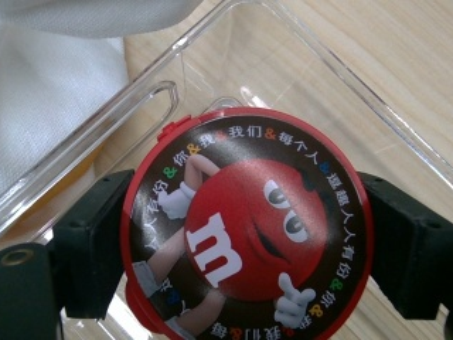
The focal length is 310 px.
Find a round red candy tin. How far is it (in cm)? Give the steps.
Location: (247, 230)
Edge pixels: (122, 223), (371, 223)
Apparent size = 371 - 122 = 249 px
True size ~ 6.0 cm
Distance from the camera = focal length * true size / apparent size = 310 * 6.0 / 249 = 7.5 cm
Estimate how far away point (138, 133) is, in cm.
16.0
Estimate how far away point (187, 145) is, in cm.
7.5
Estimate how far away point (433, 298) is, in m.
0.066
